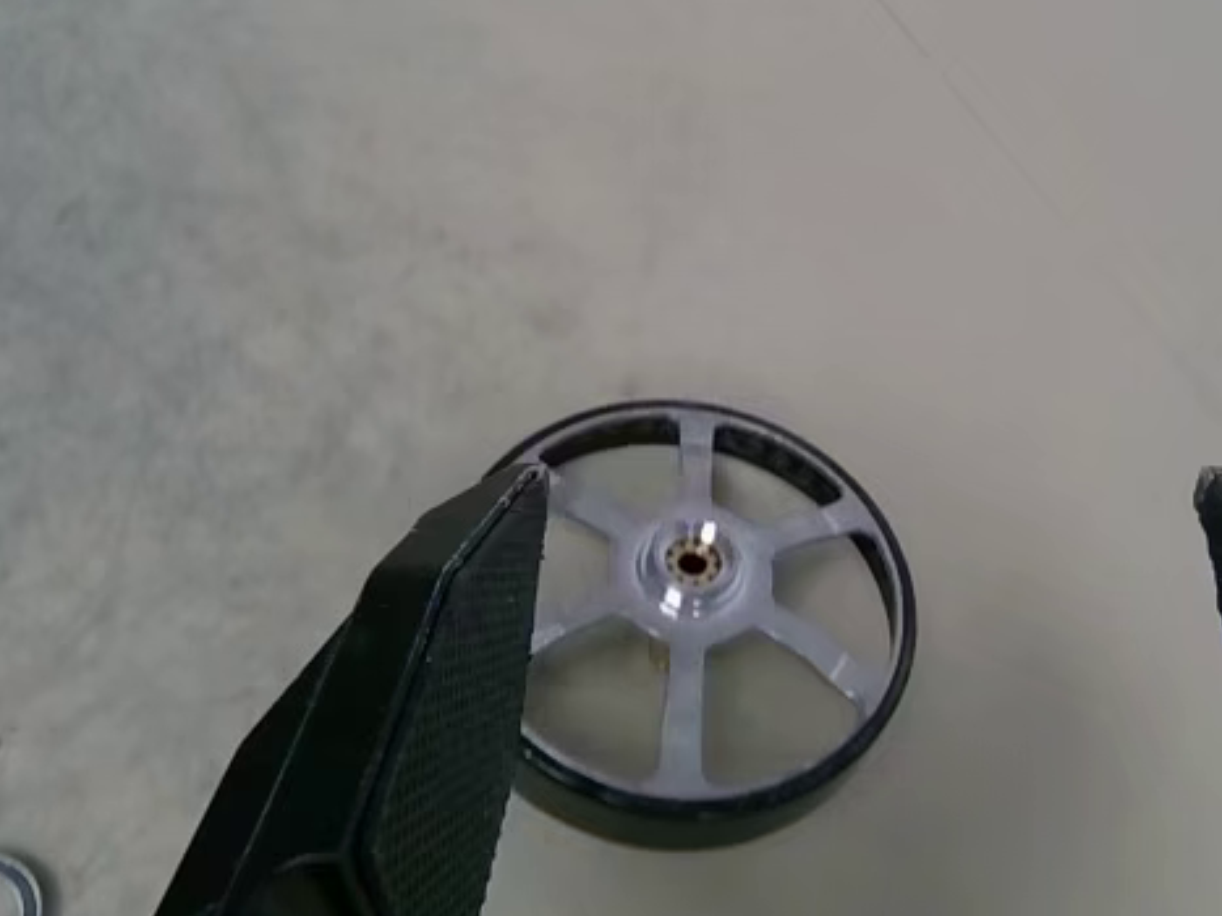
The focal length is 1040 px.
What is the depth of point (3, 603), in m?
0.143
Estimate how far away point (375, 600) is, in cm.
7.6
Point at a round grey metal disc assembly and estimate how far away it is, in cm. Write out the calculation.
Pixel: (689, 571)
Edges: (697, 404), (726, 840)
Apparent span = √((726 − 697)² + (840 − 404)²) = 437 px
Real span ≈ 7.2 cm
Distance = focal length × real span / apparent span = 1040 × 7.2 / 437 = 17.1 cm
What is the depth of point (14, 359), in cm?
16.1
